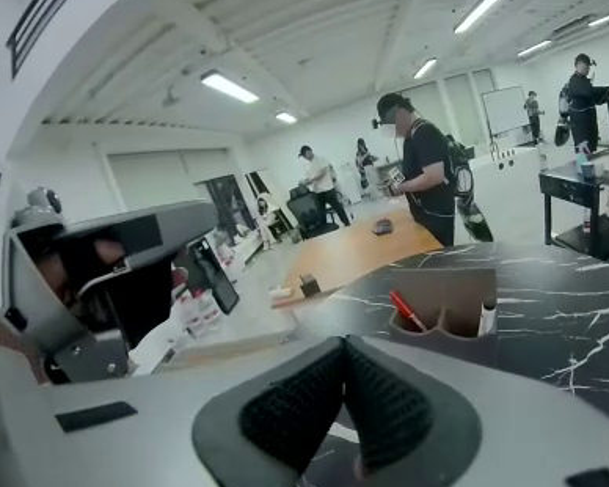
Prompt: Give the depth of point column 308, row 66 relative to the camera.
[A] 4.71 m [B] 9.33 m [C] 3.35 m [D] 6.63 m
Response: C

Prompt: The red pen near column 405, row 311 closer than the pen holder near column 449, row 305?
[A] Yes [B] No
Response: B

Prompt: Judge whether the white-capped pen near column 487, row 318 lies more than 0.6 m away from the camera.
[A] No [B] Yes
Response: A

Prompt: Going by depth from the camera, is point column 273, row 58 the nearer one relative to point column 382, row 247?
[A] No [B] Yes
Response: A

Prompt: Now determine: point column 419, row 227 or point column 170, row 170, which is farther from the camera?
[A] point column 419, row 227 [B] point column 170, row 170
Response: B

